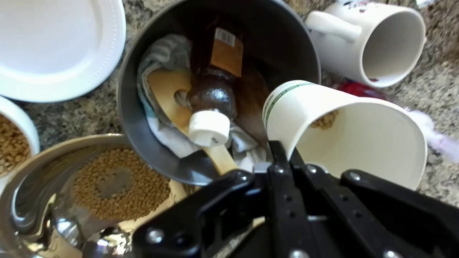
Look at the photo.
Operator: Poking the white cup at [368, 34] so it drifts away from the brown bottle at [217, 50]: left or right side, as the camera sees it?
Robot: left
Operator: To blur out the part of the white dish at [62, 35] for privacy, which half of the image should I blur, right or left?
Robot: left
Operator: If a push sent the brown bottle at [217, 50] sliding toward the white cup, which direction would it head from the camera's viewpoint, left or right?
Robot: right
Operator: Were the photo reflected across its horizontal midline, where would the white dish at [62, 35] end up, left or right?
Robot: left
